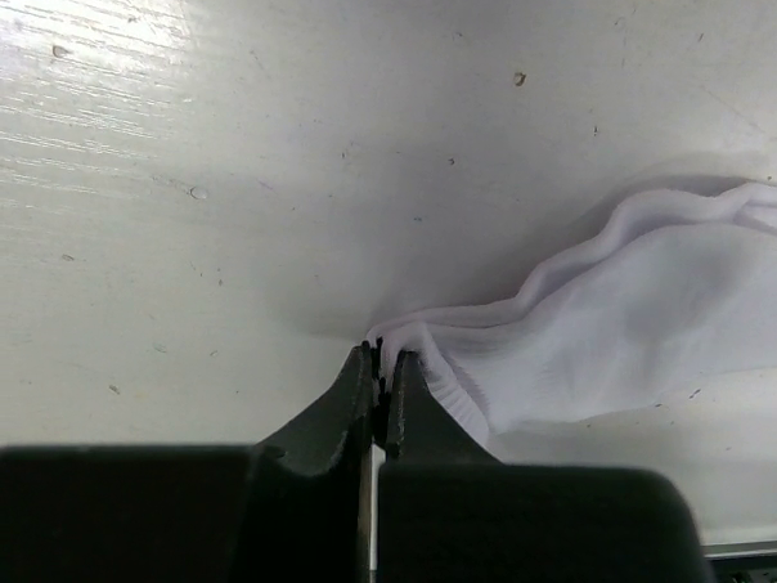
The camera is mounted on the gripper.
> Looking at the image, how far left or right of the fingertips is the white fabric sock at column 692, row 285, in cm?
9.0 centimetres to the right.
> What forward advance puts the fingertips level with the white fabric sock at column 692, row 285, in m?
0.018 metres.
